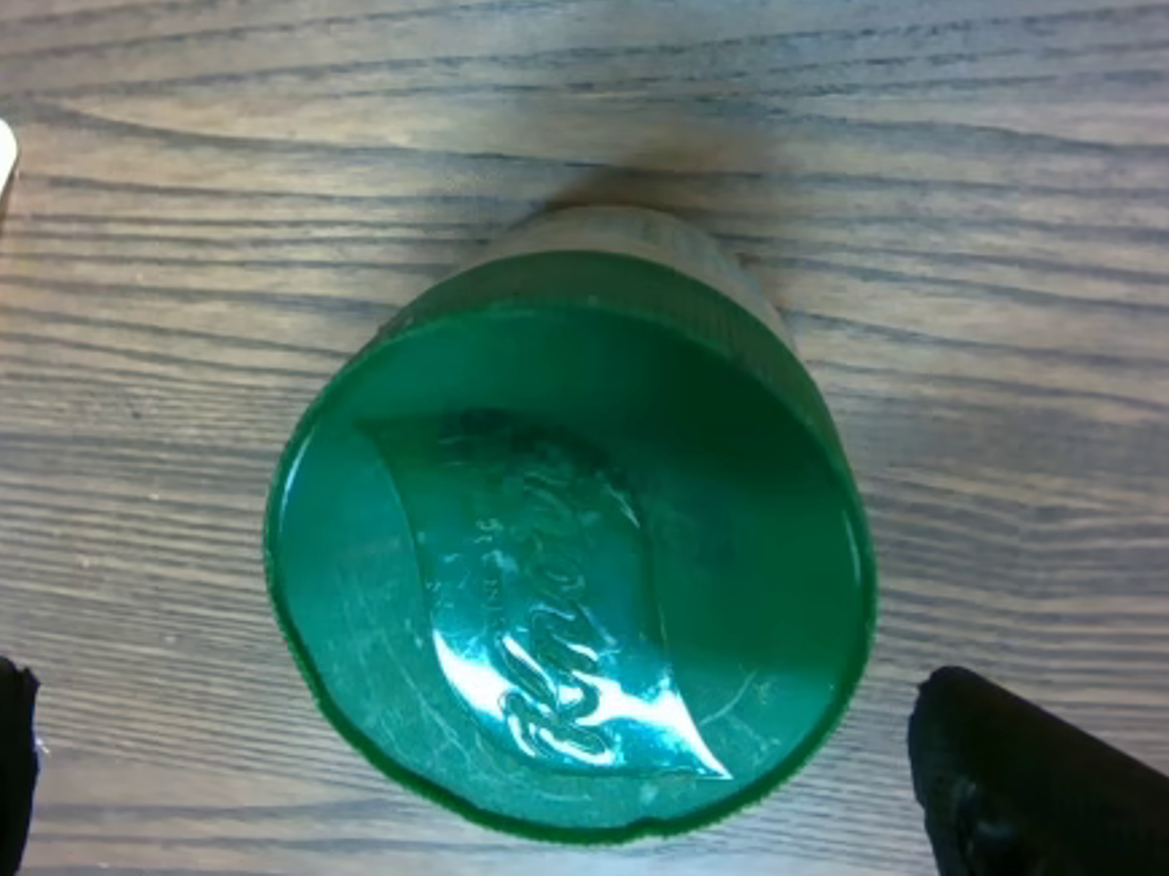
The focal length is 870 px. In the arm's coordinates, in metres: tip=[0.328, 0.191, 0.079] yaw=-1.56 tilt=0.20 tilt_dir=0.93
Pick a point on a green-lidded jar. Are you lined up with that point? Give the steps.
Green-lidded jar: at (571, 552)
Spot straight below the gripper: (494, 700)
Offset right in the picture ~ 0.007 m
Offset up in the picture ~ 0.018 m
Picture right, in the arm's axes = (cos(yaw), sin(yaw)) = (cos(-1.56), sin(-1.56)) = (0.011, -1.000)
Picture up, in the arm's axes = (-sin(yaw), cos(yaw)) = (1.000, 0.011)
Move = offset right * picture right + offset up * picture up = 0.007 * (0.011, -1.000) + 0.018 * (1.000, 0.011) = (0.018, -0.007) m
New position = tip + move = (0.328, 0.191) + (0.018, -0.007) = (0.346, 0.184) m
Distance to move = sqrt(0.018**2 + (-0.007)**2) = 0.019 m
Lined up (within 0.02 m)? 0.019 < 0.02, so yes
